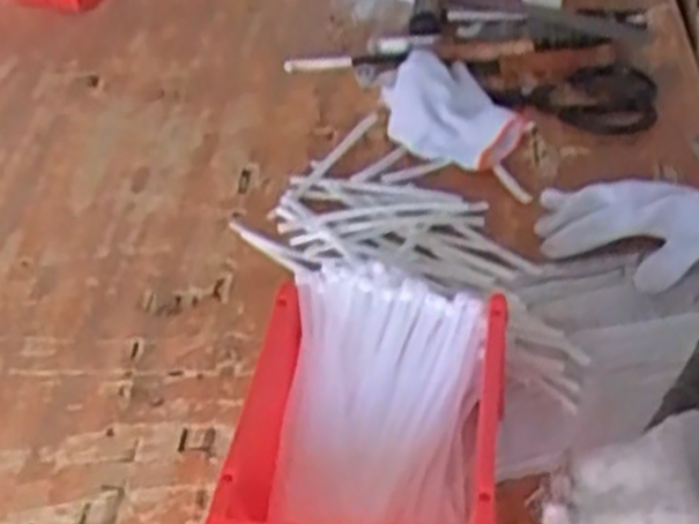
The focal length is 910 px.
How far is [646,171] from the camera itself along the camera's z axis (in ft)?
2.795

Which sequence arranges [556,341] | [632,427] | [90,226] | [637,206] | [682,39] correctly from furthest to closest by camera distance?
1. [682,39]
2. [90,226]
3. [637,206]
4. [556,341]
5. [632,427]

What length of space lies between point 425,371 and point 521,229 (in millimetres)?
259

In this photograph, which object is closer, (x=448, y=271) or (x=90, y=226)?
(x=448, y=271)

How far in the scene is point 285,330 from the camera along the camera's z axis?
1.964 ft

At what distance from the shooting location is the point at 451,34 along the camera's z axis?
1054 millimetres

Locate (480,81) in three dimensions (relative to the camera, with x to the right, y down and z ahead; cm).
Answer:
(13.6, -18.8, 94.6)

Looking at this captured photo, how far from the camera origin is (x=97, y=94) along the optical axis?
1.122m

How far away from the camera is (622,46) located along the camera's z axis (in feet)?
3.321

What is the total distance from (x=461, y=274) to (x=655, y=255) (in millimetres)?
163

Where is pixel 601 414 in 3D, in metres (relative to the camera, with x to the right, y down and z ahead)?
(0.184, 0.112, 0.649)

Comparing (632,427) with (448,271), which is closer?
(632,427)

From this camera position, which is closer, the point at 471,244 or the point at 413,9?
the point at 471,244

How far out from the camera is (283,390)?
0.574 meters

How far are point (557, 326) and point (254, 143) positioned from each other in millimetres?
415

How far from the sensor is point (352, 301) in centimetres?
60.6

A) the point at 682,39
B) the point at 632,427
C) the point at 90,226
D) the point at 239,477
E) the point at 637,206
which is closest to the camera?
the point at 239,477

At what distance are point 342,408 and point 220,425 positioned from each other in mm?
138

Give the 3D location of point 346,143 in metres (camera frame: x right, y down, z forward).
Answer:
(-0.003, -0.119, 0.923)

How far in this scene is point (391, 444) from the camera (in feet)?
1.844

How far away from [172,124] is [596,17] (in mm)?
503

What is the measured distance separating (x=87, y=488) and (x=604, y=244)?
0.457 meters

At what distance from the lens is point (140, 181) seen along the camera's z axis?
92.2cm
